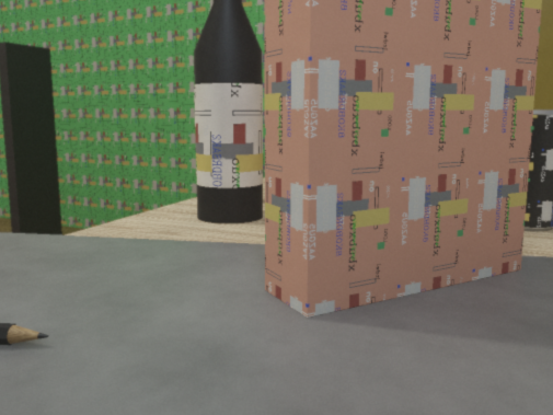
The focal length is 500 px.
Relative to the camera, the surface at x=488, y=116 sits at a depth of thirteen inches.
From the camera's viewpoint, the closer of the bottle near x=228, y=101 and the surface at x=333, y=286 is the surface at x=333, y=286.
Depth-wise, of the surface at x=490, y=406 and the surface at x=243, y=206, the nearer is the surface at x=490, y=406.
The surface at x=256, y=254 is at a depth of seventeen inches.
